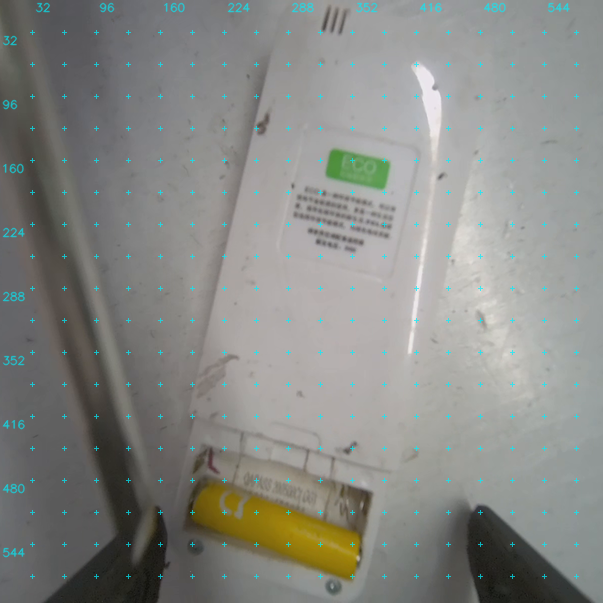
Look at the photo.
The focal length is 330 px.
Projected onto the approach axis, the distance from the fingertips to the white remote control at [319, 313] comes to 2 cm.
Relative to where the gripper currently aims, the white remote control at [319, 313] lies 0 cm right and 5 cm up.
